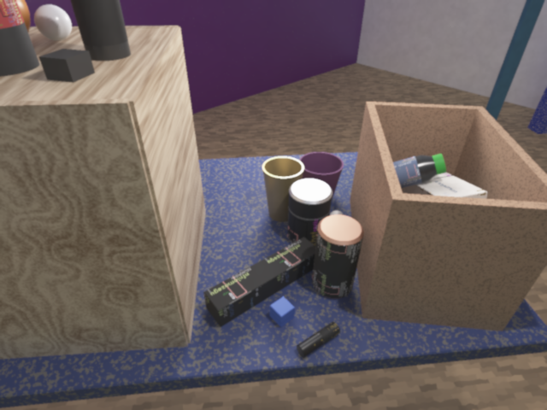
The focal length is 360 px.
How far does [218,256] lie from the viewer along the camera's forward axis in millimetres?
636

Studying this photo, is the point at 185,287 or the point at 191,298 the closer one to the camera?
the point at 185,287

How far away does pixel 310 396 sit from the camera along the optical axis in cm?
113.9

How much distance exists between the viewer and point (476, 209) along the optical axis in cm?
40.0

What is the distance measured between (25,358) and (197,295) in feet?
0.78

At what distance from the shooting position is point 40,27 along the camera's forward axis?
1.421ft

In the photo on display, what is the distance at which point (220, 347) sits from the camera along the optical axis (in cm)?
49.7

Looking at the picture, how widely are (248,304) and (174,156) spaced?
243 millimetres

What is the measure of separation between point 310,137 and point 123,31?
2275 millimetres

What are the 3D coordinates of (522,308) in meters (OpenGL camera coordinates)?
(0.383, -0.160, -0.551)

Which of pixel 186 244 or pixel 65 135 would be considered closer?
pixel 65 135

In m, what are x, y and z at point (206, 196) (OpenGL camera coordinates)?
(-0.146, 0.018, -0.782)

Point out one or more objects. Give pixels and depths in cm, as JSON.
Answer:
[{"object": "can", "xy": [308, 208], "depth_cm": 59.2}, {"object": "battery", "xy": [318, 339], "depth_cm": 48.8}, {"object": "cube", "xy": [282, 312], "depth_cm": 51.2}, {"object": "bottle", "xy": [419, 169], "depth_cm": 53.5}]

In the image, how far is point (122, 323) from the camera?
1.495ft

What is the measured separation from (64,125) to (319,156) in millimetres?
551

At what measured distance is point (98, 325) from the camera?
45.5 cm

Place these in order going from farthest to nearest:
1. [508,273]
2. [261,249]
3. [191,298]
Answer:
[261,249] → [191,298] → [508,273]

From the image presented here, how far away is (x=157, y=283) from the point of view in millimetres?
416
